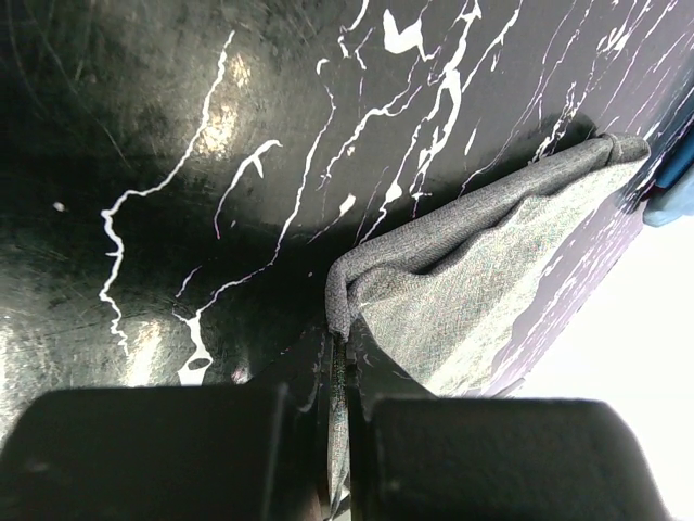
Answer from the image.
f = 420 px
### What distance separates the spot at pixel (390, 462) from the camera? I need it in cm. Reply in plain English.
The camera sees the spot at pixel (390, 462) at a depth of 3.3 centimetres.

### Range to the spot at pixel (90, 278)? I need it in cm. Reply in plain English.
The spot at pixel (90, 278) appears at a camera distance of 8.7 centimetres.

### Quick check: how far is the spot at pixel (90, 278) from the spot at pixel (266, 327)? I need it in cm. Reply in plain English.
The 3D distance between the spot at pixel (90, 278) and the spot at pixel (266, 327) comes to 6.1 centimetres.

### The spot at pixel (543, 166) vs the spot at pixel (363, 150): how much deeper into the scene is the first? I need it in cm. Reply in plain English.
The distance from the camera to the spot at pixel (543, 166) minus the distance to the spot at pixel (363, 150) comes out to 7.8 centimetres.

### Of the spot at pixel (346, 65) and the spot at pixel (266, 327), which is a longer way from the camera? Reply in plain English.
Comparing the spot at pixel (346, 65) with the spot at pixel (266, 327), the object at greater depth is the spot at pixel (266, 327).

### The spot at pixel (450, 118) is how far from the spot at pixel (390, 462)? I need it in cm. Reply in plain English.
The distance from the spot at pixel (390, 462) to the spot at pixel (450, 118) is 12.8 centimetres.

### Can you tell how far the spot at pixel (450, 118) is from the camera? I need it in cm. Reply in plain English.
The distance from the camera to the spot at pixel (450, 118) is 14.0 centimetres.

